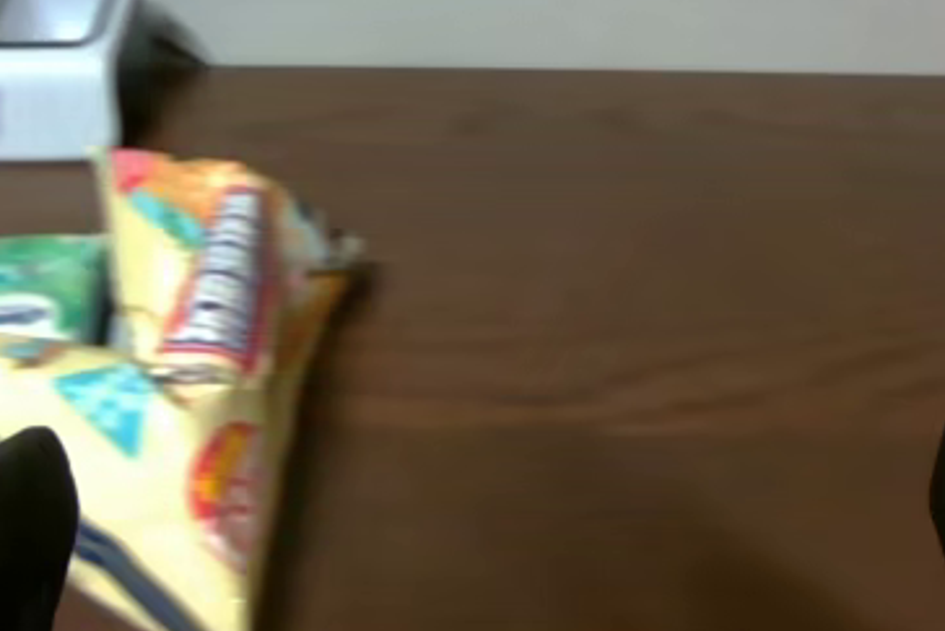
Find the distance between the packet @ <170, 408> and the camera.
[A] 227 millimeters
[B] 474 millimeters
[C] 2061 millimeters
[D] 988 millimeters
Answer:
A
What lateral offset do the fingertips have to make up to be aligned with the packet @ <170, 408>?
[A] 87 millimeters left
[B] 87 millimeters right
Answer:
A
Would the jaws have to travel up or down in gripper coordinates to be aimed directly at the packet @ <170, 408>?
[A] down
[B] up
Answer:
A
